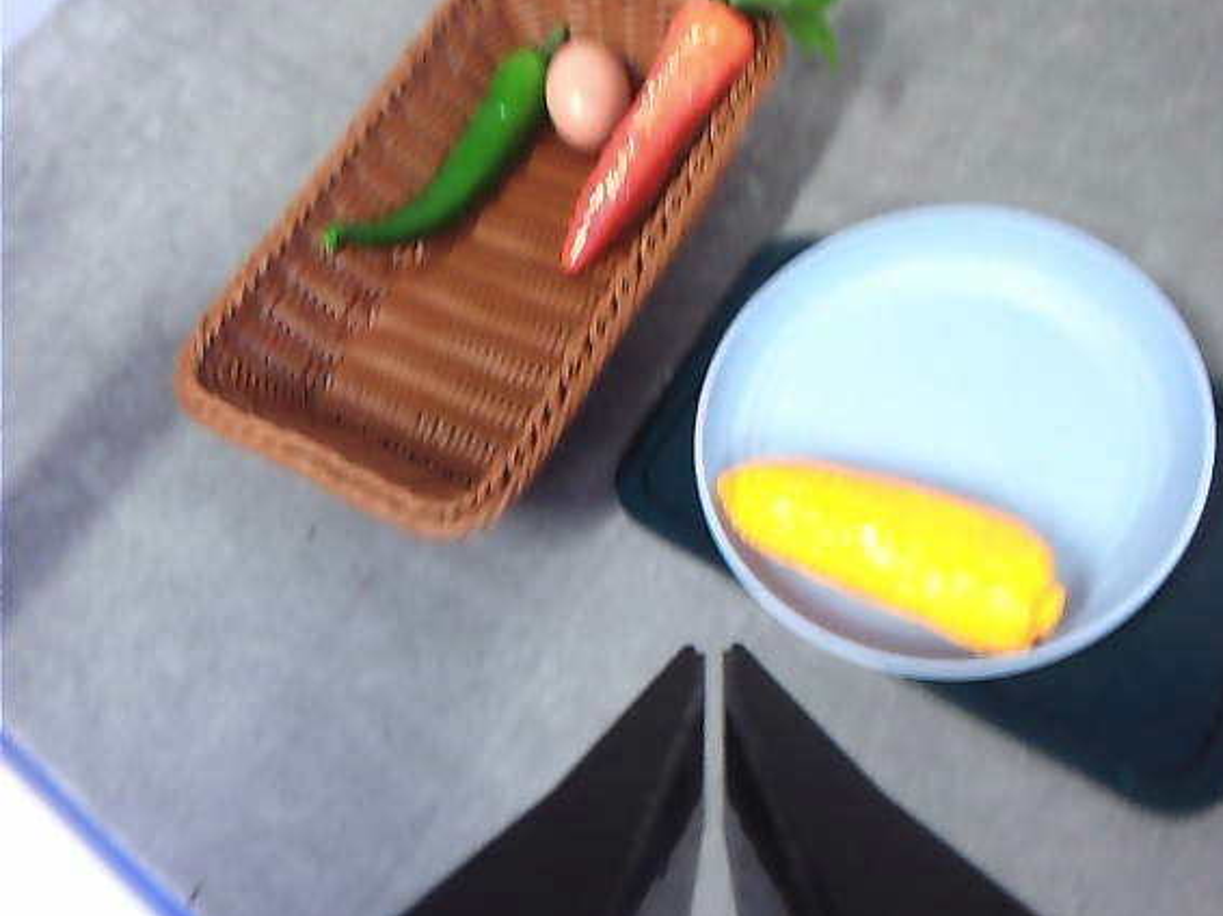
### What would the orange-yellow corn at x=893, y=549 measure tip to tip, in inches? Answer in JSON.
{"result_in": 5.2}

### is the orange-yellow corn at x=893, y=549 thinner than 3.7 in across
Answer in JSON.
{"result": true}

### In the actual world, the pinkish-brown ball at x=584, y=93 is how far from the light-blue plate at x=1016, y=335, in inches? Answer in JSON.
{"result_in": 9.8}

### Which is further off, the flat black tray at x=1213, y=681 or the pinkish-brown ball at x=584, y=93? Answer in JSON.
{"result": "pinkish-brown ball"}

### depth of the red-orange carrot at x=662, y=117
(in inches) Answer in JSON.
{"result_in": 17.9}

